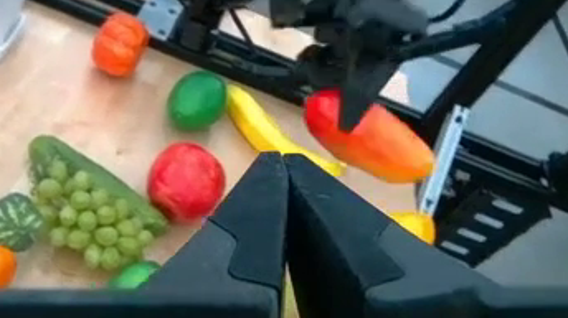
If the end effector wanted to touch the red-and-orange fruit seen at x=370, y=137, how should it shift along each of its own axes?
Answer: 10.6 centimeters to the right, then 14.3 centimeters down, then 31.3 centimeters forward
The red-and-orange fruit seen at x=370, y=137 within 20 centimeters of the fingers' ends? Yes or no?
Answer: no
